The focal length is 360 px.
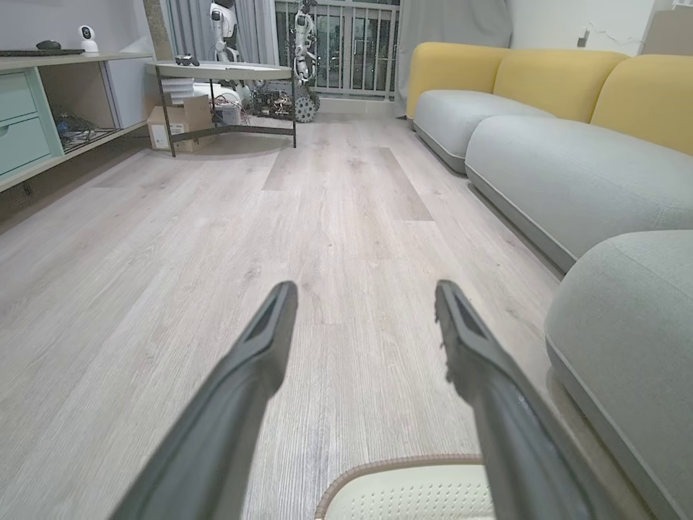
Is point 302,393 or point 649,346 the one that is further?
point 302,393

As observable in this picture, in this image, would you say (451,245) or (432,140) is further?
(432,140)

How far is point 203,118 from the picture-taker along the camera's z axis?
216.1 centimetres

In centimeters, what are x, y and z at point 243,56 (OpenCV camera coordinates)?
(-95.8, -189.3, 329.0)

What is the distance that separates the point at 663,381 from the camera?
422 millimetres

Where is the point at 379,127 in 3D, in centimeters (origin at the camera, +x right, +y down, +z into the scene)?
(27.7, -113.6, 298.7)

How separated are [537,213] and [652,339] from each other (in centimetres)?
78.4

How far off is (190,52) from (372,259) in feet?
9.709

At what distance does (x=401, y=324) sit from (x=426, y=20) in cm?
336.7

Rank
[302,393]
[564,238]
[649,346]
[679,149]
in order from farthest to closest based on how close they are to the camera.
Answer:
[679,149] > [564,238] > [302,393] > [649,346]

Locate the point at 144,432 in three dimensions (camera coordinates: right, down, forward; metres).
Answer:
(-0.348, 0.296, 0.635)

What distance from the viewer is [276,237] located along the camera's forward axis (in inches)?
49.42

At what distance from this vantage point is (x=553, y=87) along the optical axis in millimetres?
1909

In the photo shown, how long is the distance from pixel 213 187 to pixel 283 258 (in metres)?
0.742

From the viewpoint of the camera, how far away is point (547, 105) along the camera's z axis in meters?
1.958

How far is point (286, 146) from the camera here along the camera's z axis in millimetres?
2307

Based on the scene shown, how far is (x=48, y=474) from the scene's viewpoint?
0.571m

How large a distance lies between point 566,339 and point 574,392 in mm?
94

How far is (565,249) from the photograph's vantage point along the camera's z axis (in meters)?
0.990

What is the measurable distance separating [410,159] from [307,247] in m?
1.255

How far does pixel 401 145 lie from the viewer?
2.466 m

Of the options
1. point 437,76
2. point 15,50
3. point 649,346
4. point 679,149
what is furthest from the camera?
point 437,76

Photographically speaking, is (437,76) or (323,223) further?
(437,76)
